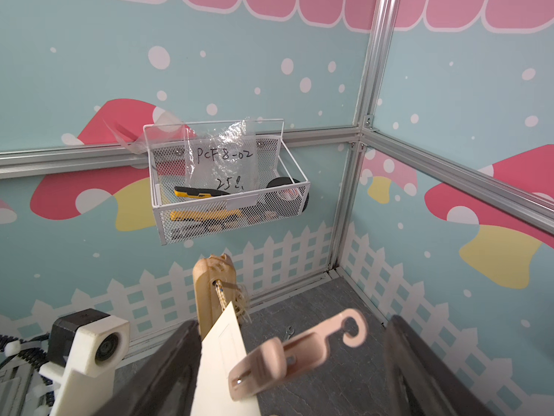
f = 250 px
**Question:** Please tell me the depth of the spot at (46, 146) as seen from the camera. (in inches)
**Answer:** 15.5 in

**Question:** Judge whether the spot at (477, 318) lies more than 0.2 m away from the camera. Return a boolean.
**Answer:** true

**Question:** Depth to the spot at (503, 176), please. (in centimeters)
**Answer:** 39.3 cm

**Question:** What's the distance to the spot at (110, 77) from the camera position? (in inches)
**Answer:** 15.2 in

